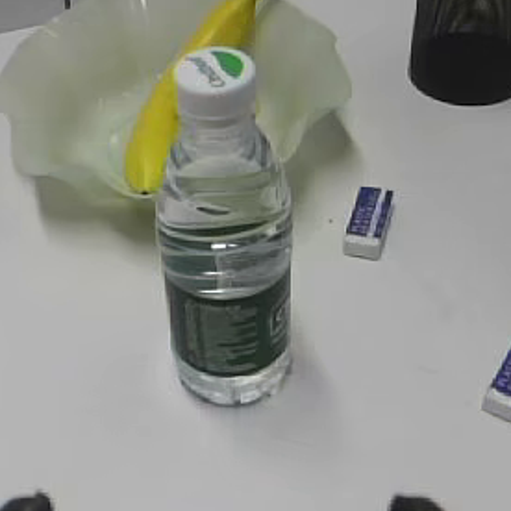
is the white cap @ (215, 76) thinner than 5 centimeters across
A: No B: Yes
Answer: B: Yes
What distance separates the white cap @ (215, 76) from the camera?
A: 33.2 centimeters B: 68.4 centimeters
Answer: A: 33.2 centimeters
